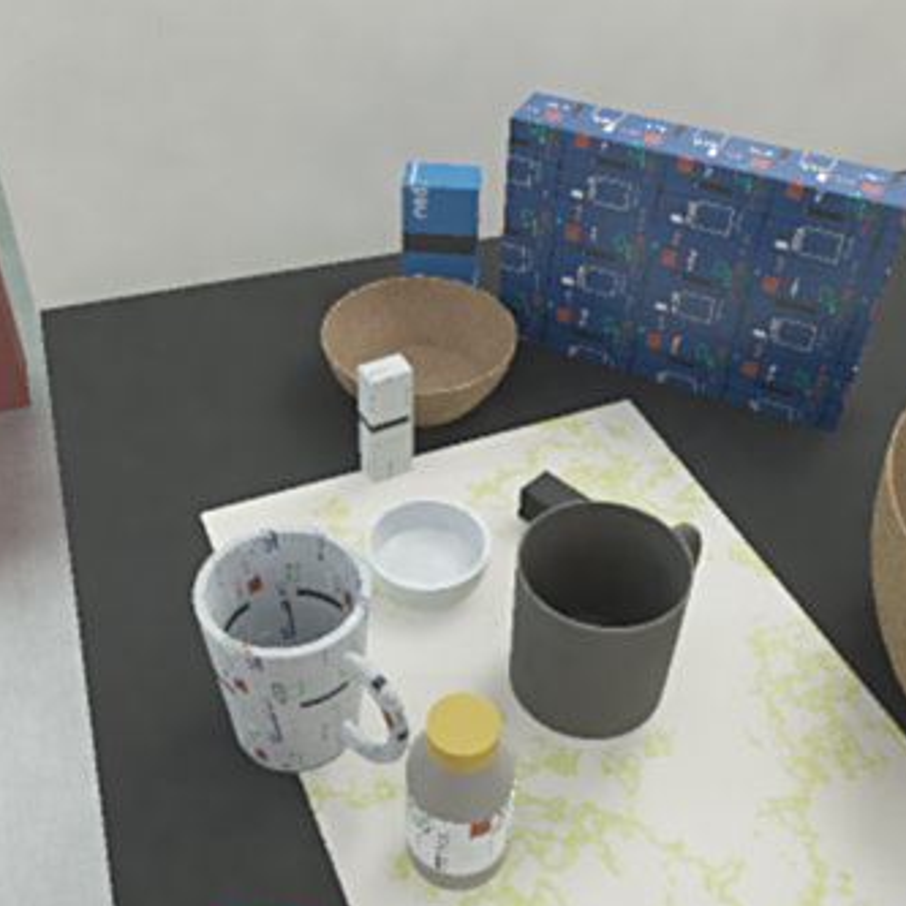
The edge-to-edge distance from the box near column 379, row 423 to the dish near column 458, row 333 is 8 mm.
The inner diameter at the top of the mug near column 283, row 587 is 69 mm.
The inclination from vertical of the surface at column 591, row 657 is 1 degree.
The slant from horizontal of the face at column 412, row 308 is 64 degrees.
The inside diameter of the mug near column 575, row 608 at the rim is 80 mm.
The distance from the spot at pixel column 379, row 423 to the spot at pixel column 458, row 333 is 146 mm.
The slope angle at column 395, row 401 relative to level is 90 degrees.
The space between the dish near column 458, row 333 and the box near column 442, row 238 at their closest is 30 mm.
